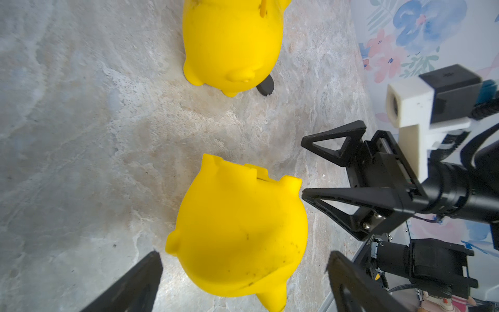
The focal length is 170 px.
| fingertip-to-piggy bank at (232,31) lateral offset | Left 1 cm |
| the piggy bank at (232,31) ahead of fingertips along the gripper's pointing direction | 11 cm |
